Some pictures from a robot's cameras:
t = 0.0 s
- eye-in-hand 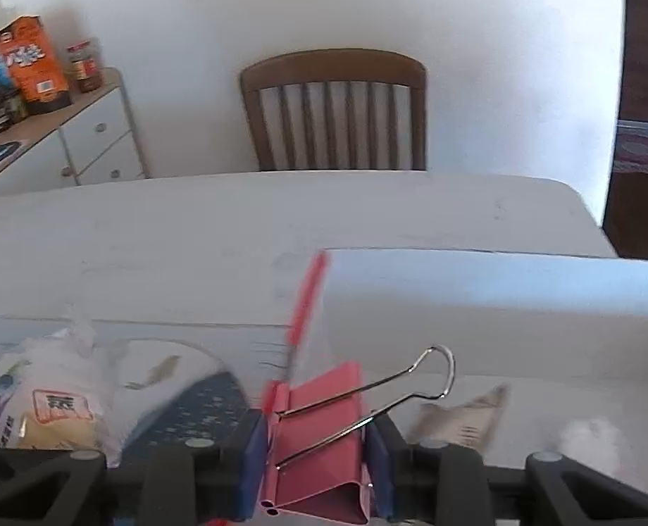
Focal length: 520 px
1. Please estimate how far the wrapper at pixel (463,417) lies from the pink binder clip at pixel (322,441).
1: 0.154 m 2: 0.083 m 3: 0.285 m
1
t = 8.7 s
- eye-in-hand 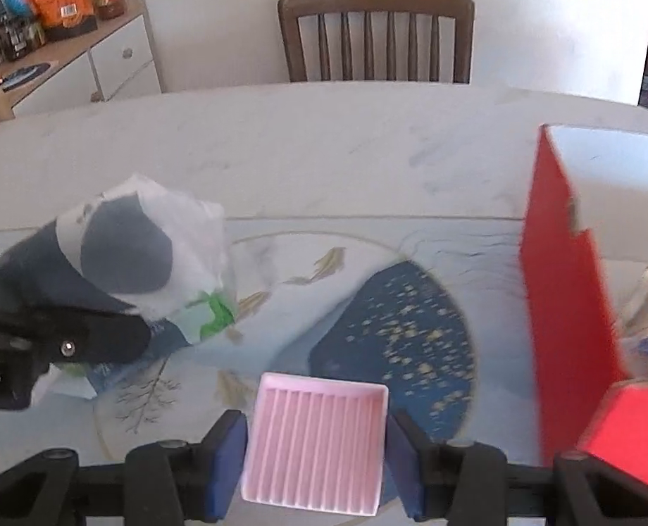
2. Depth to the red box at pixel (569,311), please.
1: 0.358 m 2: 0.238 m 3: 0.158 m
2
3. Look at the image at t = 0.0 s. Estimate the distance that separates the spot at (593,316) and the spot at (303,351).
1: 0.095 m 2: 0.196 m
2
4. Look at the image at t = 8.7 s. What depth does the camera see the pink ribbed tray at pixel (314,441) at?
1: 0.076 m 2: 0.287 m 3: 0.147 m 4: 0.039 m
3
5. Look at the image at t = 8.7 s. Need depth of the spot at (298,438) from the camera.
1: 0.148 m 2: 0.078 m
1
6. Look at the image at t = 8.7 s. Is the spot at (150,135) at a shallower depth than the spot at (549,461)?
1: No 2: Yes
1
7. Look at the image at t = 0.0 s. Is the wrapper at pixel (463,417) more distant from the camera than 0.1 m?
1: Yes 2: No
1
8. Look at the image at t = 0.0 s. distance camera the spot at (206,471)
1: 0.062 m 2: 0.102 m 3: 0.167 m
2
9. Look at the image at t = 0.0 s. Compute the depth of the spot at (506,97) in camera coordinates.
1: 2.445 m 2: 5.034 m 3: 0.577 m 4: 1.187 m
4
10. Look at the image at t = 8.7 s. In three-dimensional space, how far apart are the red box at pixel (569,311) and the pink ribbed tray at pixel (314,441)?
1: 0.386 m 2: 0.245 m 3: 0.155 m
3
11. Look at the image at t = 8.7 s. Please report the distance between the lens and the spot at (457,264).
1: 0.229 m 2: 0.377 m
2
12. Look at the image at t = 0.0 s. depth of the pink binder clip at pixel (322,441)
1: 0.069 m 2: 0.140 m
2
